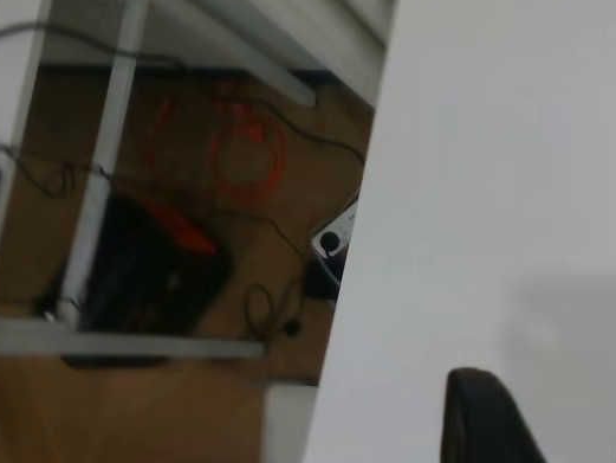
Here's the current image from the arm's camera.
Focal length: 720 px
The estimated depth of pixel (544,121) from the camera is 48.8 centimetres.
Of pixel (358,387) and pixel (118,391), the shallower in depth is pixel (358,387).
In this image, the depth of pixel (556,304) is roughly 46.9 centimetres.
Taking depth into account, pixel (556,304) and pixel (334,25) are 35.8 centimetres apart.
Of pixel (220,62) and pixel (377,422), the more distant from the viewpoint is pixel (220,62).
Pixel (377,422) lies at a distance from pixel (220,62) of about 136.3 centimetres.
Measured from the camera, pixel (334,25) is 69.5 centimetres away.
